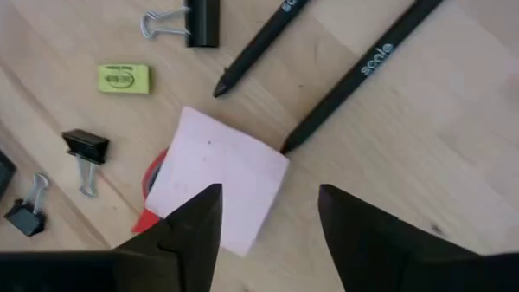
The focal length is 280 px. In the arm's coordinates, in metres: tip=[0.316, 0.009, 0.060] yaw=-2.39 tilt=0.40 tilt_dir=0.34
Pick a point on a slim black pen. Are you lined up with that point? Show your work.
Slim black pen: pixel (383, 47)
Where the gripper would land: (301, 157)
Offset right in the picture ≈ 0.040 m
Offset up in the picture ≈ 0.061 m
Picture right, in the arm's axes = (cos(yaw), sin(yaw)) = (cos(-2.39), sin(-2.39)) = (-0.731, -0.683)
Picture up, in the arm's axes = (-sin(yaw), cos(yaw)) = (0.683, -0.731)
Move = offset right × picture right + offset up × picture up = 0.040 × (-0.731, -0.683) + 0.061 × (0.683, -0.731) = (0.012, -0.072) m
Goal = tip + move = (0.316, 0.009) + (0.012, -0.072) = (0.328, -0.063) m
Length of the move = √(0.012² + (-0.072)²) = 0.073 m
Lined up (within 0.02 m)? 0.073 ≥ 0.02, so no
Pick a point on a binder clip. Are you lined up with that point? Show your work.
Binder clip: pixel (201, 8)
Where the gripper would land: (301, 157)
Offset right in the picture ≈ -0.058 m
Offset up in the picture ≈ 0.087 m
Picture right, in the arm's axes = (cos(yaw), sin(yaw)) = (cos(-2.39), sin(-2.39)) = (-0.731, -0.683)
Picture up, in the arm's axes = (-sin(yaw), cos(yaw)) = (0.683, -0.731)
Move = offset right × picture right + offset up × picture up = -0.058 × (-0.731, -0.683) + 0.087 × (0.683, -0.731) = (0.102, -0.024) m
Goal = tip + move = (0.316, 0.009) + (0.102, -0.024) = (0.418, -0.015) m
Length of the move = √(0.102² + (-0.024)²) = 0.105 m
Lined up (within 0.02 m)? 0.105 ≥ 0.02, so no
